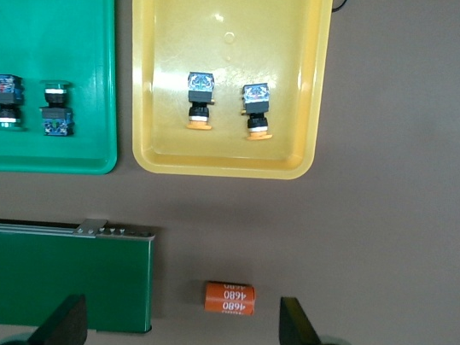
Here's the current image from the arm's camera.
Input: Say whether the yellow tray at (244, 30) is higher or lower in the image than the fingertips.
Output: Higher.
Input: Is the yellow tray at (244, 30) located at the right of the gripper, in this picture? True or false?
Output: True.
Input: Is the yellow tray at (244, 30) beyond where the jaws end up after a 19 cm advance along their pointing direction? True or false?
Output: True.
